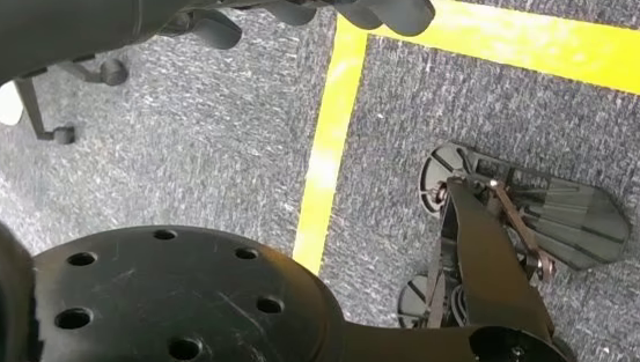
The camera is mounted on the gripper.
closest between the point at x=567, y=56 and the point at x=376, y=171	The point at x=567, y=56
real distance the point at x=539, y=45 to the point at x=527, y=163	13 centimetres
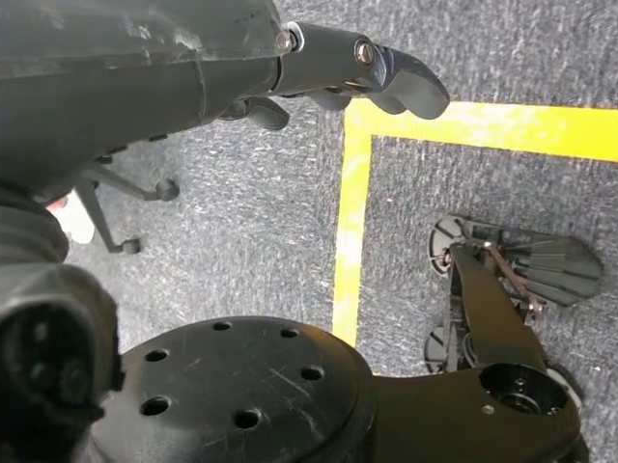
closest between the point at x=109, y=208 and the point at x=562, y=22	The point at x=562, y=22
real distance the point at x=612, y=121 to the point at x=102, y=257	157 centimetres
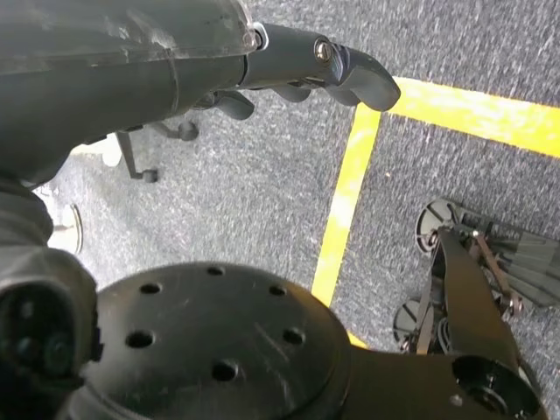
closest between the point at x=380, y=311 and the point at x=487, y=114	The point at x=487, y=114
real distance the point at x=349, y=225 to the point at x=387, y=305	17 centimetres
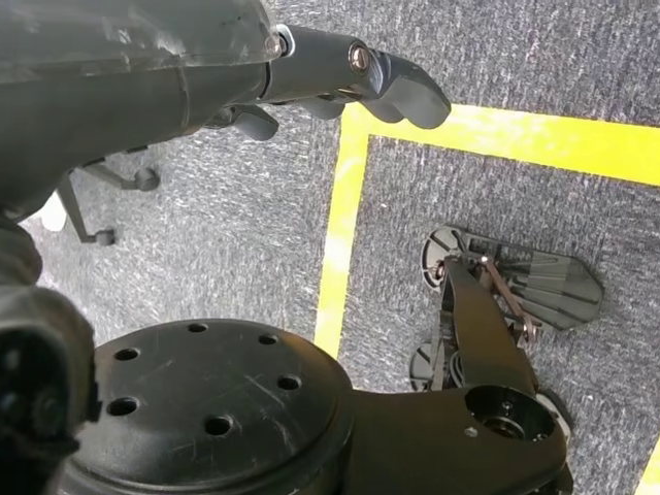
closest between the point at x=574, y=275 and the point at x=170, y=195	The point at x=574, y=275
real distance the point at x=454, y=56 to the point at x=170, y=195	75 centimetres
